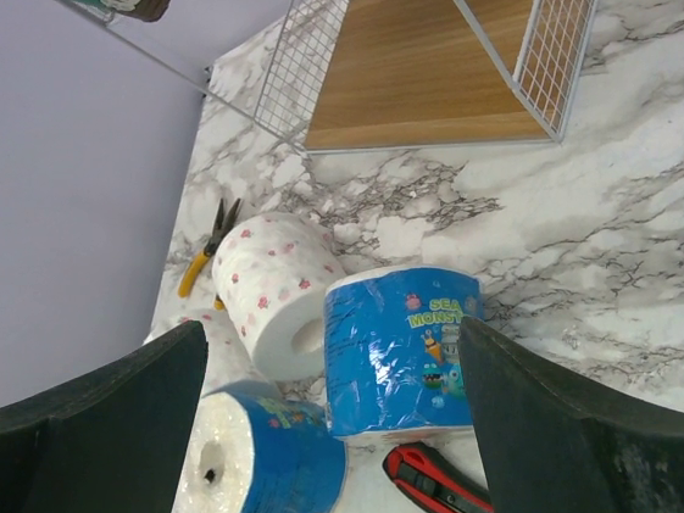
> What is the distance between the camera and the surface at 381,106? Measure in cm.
Roughly 48 cm from the viewpoint.
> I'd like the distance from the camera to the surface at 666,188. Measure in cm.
Its depth is about 30 cm.
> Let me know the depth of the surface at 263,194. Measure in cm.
That's 61 cm.
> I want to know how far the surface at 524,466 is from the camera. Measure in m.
0.09 m or so.
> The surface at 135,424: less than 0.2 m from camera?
Yes.
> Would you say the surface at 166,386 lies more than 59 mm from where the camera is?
Yes.
